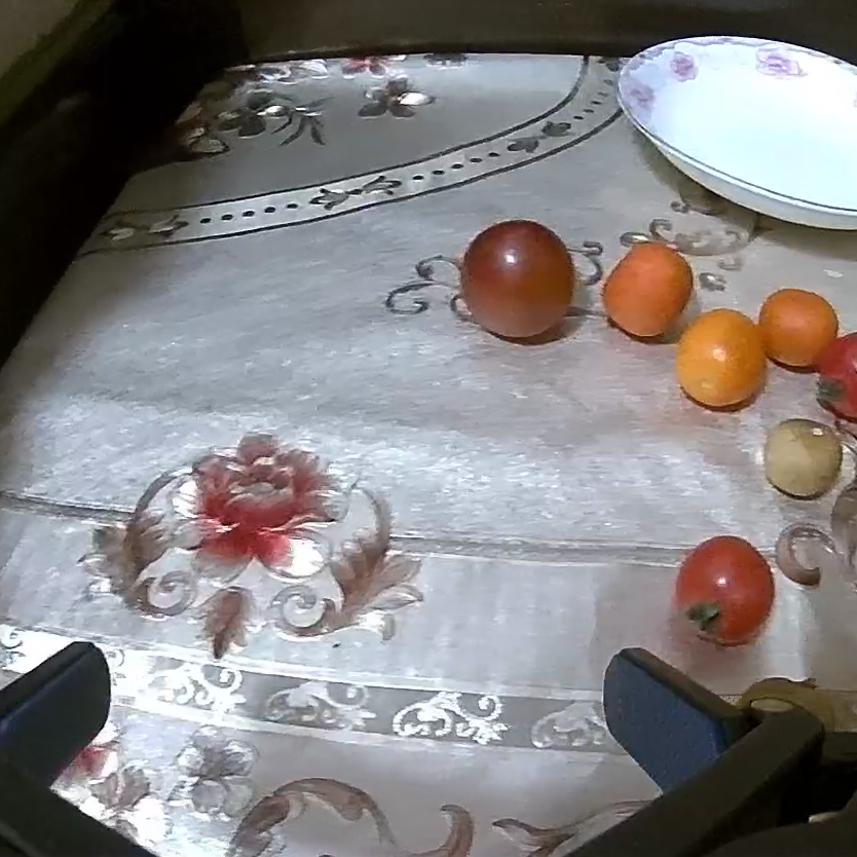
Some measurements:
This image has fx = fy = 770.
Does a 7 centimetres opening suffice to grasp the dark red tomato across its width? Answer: Yes.
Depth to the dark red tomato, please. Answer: 24.7 centimetres.
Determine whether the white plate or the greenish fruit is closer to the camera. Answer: The greenish fruit.
